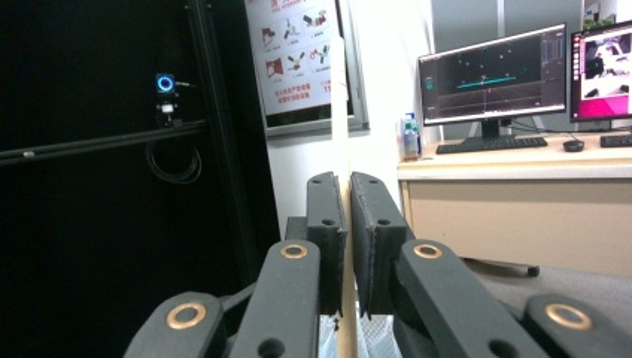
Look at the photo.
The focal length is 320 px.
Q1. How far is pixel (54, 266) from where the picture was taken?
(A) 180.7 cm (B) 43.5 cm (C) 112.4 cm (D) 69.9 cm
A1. (C)

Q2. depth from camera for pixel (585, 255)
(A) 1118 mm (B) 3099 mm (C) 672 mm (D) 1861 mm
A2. (A)

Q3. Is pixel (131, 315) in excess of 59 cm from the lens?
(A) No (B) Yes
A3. (B)

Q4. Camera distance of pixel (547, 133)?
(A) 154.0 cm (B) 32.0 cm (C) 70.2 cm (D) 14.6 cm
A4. (A)

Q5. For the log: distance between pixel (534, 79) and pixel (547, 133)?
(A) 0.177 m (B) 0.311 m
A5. (B)

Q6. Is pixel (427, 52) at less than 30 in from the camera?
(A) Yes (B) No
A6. (B)

